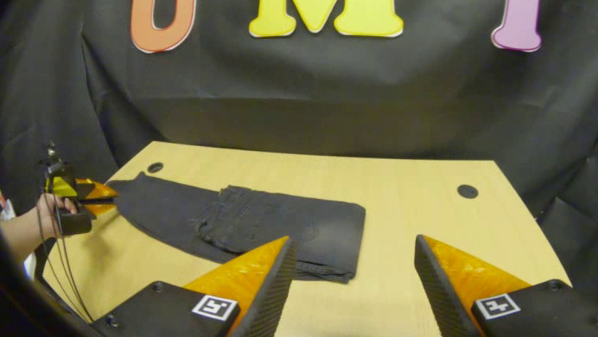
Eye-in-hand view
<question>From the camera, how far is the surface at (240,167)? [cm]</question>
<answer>70.1 centimetres</answer>
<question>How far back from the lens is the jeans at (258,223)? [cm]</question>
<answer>46.9 centimetres</answer>
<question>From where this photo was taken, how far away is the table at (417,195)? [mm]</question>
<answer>533 millimetres</answer>
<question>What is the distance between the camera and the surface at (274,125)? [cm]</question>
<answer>67.5 centimetres</answer>
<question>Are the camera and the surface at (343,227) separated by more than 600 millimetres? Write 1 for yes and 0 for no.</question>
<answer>0</answer>
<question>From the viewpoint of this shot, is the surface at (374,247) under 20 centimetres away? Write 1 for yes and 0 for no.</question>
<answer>0</answer>
